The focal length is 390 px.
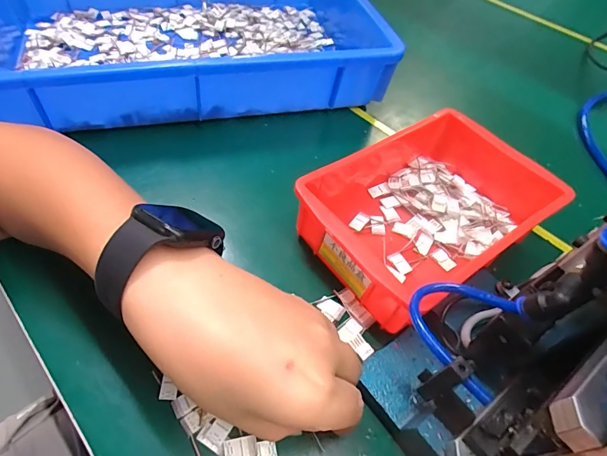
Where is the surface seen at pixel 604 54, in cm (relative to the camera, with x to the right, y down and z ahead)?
(43.9, -25.5, 61.4)

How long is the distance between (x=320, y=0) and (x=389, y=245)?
0.438 meters

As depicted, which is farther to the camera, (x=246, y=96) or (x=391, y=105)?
(x=391, y=105)

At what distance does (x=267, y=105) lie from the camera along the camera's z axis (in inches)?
16.72

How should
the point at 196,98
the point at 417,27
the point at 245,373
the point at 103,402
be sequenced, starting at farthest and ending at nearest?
the point at 417,27 → the point at 196,98 → the point at 103,402 → the point at 245,373

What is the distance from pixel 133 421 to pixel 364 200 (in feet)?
0.875

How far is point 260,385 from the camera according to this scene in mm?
176

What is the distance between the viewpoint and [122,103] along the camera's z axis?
1.177 feet

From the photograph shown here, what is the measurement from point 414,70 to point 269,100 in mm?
257

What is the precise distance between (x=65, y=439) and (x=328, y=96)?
471mm

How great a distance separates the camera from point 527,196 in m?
0.371

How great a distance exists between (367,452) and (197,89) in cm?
33.5

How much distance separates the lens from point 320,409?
0.606ft

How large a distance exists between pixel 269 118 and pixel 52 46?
27.7cm

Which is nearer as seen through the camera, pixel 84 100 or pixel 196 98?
pixel 84 100

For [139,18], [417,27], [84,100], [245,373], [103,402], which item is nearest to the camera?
[245,373]

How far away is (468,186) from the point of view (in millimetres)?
401

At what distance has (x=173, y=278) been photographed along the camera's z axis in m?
0.182

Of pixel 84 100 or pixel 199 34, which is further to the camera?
pixel 199 34

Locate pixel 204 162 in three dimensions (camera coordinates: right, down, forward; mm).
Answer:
(-100, -66, 385)

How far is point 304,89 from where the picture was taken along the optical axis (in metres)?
0.417

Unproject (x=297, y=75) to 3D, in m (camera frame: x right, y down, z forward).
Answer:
(-0.007, -0.155, 0.395)

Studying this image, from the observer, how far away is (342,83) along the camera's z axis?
42.5cm
